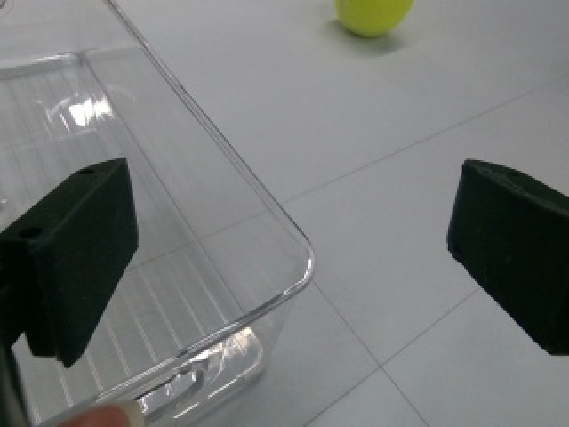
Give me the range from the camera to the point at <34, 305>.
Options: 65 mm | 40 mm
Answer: 65 mm
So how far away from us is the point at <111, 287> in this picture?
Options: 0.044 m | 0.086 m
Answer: 0.086 m
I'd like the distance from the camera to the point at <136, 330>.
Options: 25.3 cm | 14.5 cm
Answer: 14.5 cm
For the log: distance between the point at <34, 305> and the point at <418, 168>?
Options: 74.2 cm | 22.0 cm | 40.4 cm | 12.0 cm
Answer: 22.0 cm
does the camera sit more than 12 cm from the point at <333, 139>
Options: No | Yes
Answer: Yes
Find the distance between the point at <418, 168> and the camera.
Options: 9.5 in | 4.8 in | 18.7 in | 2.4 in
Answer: 9.5 in
